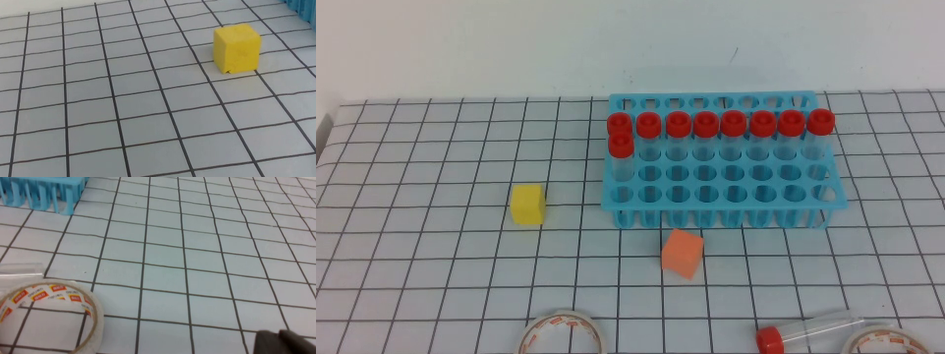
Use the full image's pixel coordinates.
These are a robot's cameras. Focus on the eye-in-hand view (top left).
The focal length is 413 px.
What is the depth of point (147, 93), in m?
0.41
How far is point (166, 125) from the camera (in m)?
0.37
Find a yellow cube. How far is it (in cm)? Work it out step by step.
Pixel: (236, 47)
Edges: (237, 24), (237, 72)
Apparent size = 72 - 24 = 48 px
True size ≈ 4.9 cm
Depth = focal length × true size / apparent size = 413 × 4.9 / 48 = 42.2 cm
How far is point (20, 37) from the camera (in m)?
0.54
